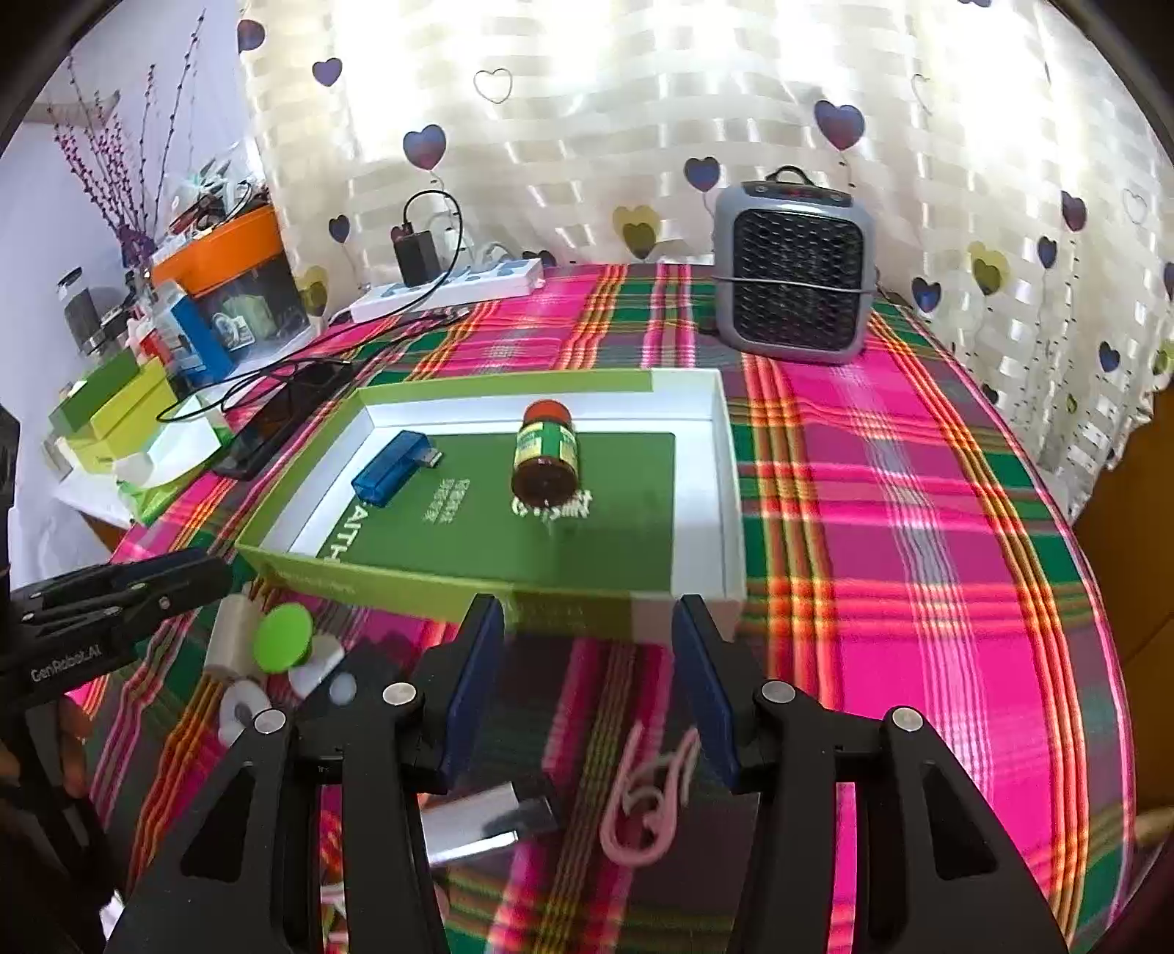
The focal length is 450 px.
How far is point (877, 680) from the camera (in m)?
0.14
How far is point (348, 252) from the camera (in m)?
0.55
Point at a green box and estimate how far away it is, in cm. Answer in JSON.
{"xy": [295, 518], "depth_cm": 22.7}
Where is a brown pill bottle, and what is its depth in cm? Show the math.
Position in the image: (544, 452)
Edges: (515, 453), (577, 453)
Size in pixels = 577 - 515 = 62 px
True size: about 2.9 cm
Distance from the camera = focal length * true size / size in pixels = 450 * 2.9 / 62 = 21.0 cm
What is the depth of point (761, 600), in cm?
17.2
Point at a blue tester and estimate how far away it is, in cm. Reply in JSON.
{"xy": [409, 452], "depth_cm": 25.0}
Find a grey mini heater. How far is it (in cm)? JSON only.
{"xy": [792, 246], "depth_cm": 24.4}
